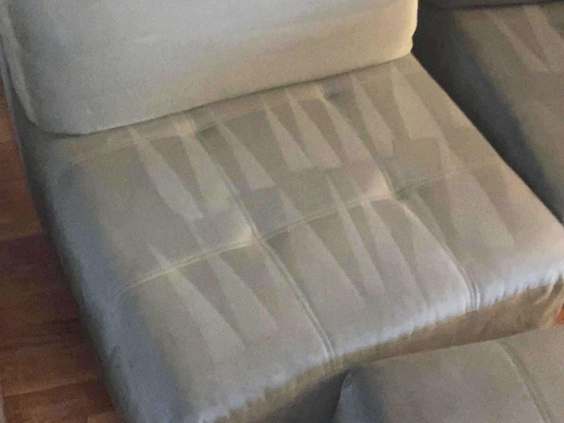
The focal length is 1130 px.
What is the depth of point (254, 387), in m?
1.724
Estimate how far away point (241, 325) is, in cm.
175.8
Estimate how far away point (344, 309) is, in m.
1.799
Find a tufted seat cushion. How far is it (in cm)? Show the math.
Position in the image: (286, 262)
Opposite edges: (89, 326), (524, 189)
Size in pixels = sqrt((524 - 89)**2 + (326 - 189)**2) = 456 px
Actual size ~ 75.2 cm
Distance = focal length * actual size / size in pixels = 1130 * 75.2 / 456 = 186.4 cm
